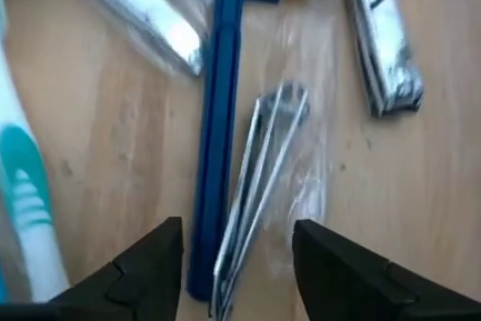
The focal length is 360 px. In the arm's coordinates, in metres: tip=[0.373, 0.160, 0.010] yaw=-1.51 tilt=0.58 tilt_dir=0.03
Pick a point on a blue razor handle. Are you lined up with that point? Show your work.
Blue razor handle: pixel (212, 158)
Spot straight below the gripper: (236, 231)
Offset right in the picture ≈ -0.007 m
Offset up in the picture ≈ 0.022 m
Picture right, in the arm's axes = (cos(yaw), sin(yaw)) = (cos(-1.51), sin(-1.51)) = (0.061, -0.998)
Picture up, in the arm's axes = (-sin(yaw), cos(yaw)) = (0.998, 0.061)
Move = offset right × picture right + offset up × picture up = -0.007 × (0.061, -0.998) + 0.022 × (0.998, 0.061) = (0.022, 0.008) m
Goal = tip + move = (0.373, 0.160) + (0.022, 0.008) = (0.395, 0.168) m
Distance to move = √(0.022² + 0.008²) = 0.023 m
Lined up (within 0.02 m)? 0.023 ≥ 0.02, so no
